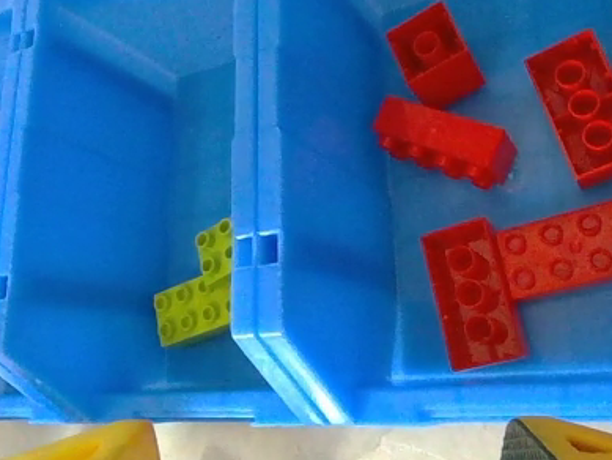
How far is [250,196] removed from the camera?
9.35 inches

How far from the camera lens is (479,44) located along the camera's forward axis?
0.32m

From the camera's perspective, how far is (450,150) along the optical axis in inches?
11.21

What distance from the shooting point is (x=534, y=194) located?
0.955 ft

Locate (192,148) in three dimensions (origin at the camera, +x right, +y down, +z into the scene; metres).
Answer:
(-0.074, -0.053, 0.405)

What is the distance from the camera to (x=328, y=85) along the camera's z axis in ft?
0.92

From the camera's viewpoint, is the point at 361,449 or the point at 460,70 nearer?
the point at 460,70

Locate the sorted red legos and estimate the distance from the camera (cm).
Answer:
(581, 109), 27.6 cm

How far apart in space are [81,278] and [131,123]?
10.5cm

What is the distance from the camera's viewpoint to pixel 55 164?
331 millimetres

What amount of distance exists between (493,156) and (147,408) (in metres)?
0.21

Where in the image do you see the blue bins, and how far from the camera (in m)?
(255, 233), 0.233 m

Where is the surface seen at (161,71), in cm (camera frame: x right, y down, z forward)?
(-9.6, -10.5, 41.2)

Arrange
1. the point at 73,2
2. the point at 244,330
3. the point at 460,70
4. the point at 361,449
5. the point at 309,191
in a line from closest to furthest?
the point at 244,330, the point at 309,191, the point at 460,70, the point at 361,449, the point at 73,2

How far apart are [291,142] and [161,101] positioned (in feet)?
0.65

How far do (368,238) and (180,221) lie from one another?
15.1cm

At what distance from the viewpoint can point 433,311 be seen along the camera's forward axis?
30.2cm

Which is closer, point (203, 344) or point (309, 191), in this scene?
point (309, 191)

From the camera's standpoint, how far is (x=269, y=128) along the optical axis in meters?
0.24
